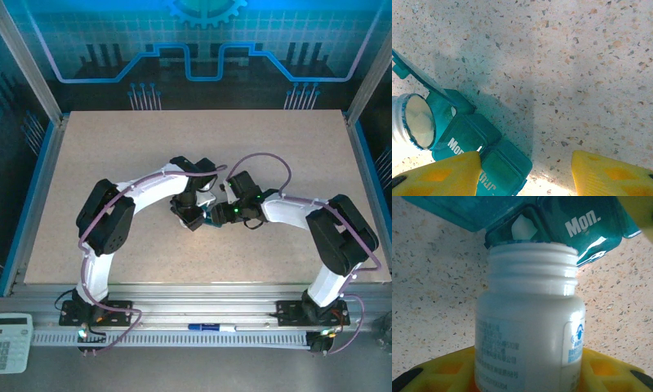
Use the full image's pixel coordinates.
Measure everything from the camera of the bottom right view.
<question>Depth check: is the teal containers @ column 583, row 224 in front of the white pill bottle @ column 530, row 331 from the camera's point of view?</question>
<answer>Nope.</answer>
<question>How far does the spot at column 589, row 364 lie from the point of view of this shot (m)? No need to be exact.</question>
<answer>0.07</answer>
<question>depth of the spot at column 412, row 304
[m] No need to be exact.</question>
<answer>0.11</answer>
<question>The spot at column 468, row 270 or the spot at column 488, row 299: which one is farther away from the camera?</question>
<answer>spot at column 468, row 270</answer>
